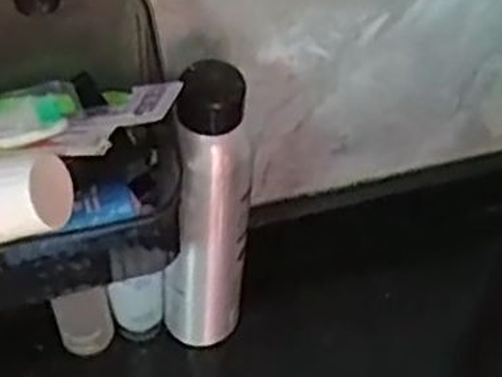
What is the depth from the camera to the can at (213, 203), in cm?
51.3
